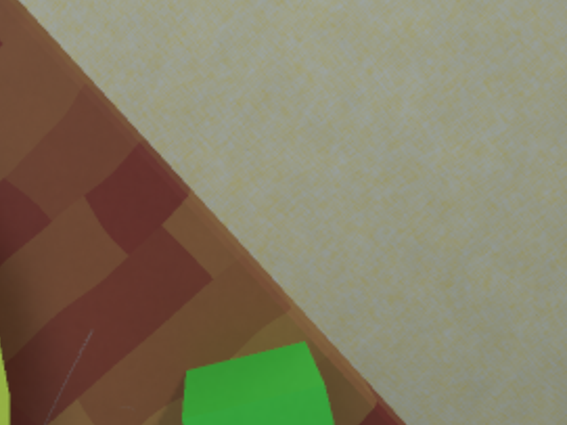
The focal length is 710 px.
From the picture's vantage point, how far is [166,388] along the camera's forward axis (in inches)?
8.37

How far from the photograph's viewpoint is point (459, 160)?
45.94 inches

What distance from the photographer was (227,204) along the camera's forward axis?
1.136m

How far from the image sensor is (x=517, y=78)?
1.162m

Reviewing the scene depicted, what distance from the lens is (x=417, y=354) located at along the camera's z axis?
3.930 ft

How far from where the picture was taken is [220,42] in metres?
1.108
